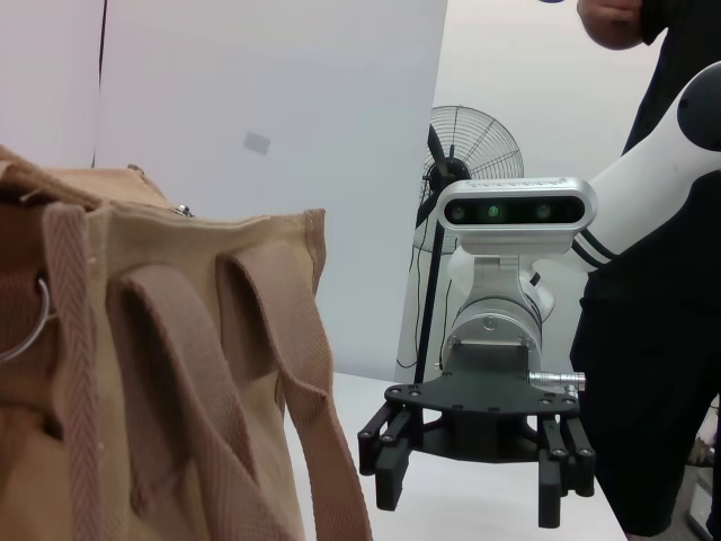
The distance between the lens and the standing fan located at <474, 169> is 217 centimeters.
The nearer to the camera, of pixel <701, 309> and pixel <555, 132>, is pixel <701, 309>.
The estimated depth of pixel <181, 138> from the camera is 84 centimeters.
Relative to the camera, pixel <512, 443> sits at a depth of 34 centimeters.
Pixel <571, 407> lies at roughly 34 centimeters from the camera.
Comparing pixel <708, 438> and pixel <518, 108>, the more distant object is pixel <518, 108>.
